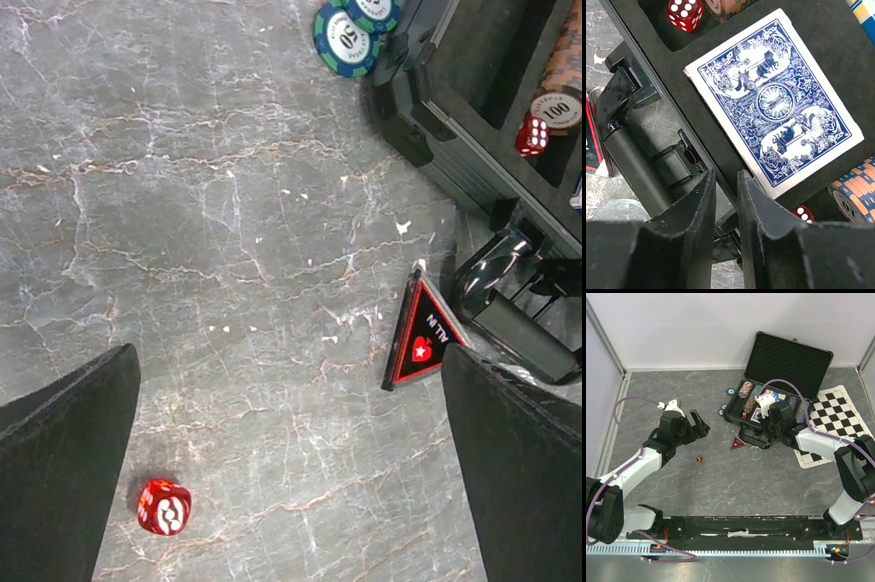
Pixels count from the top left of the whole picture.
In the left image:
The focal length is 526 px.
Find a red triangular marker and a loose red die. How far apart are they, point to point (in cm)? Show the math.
Red triangular marker: pixel (423, 334), depth ~ 29.6 cm
Loose red die: pixel (165, 507), depth ~ 21.5 cm
Offset across the image ~ 14.1 cm
Depth offset = 29.6 - 21.5 = 8.1 cm
Straight-line distance = sqrt(offset across the image**2 + depth offset**2) = sqrt(14.1**2 + 8.1**2) = 16.3 cm
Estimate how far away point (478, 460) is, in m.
0.121
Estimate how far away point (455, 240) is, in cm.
31.6
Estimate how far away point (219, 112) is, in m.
0.242
